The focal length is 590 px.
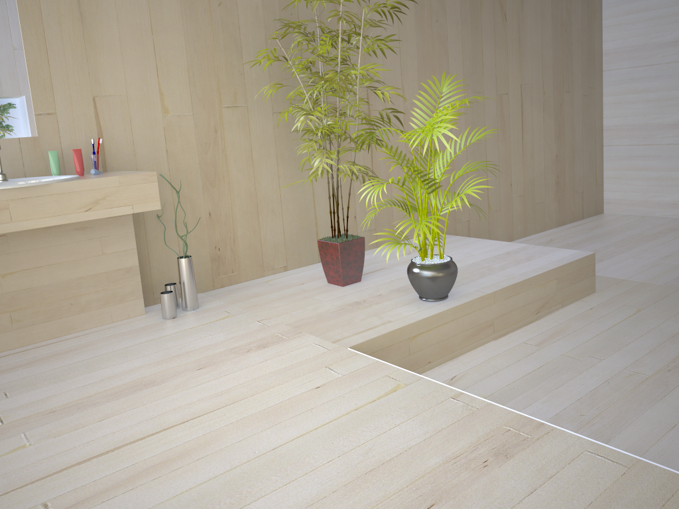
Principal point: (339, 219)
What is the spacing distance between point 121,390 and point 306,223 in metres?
1.94

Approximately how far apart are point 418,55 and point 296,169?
4.73 feet

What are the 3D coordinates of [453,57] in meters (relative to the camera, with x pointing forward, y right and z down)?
(4.78, 0.93, -1.31)

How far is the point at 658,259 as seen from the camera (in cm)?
445

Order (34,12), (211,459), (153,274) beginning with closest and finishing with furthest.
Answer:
(211,459), (34,12), (153,274)

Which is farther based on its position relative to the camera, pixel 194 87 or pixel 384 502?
pixel 194 87

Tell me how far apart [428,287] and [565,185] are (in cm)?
367

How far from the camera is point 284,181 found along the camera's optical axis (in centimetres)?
382

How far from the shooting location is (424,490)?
1.47 meters

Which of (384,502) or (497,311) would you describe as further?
(497,311)

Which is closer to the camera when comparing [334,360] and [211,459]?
[211,459]

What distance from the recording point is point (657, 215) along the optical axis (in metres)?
6.11

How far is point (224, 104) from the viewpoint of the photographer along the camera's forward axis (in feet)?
11.5

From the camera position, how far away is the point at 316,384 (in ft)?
6.98

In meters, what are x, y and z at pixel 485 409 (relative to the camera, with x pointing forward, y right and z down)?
(1.85, 0.46, 0.60)

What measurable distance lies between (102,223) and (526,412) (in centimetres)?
218

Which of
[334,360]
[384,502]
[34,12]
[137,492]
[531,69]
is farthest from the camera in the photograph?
[531,69]

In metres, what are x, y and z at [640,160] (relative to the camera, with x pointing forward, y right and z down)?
(6.15, 3.16, -0.62)

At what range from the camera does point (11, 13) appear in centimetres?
278

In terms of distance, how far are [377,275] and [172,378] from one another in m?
1.60

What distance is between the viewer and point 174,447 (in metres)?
1.77

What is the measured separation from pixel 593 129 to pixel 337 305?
14.6 feet

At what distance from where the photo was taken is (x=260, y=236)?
374 cm
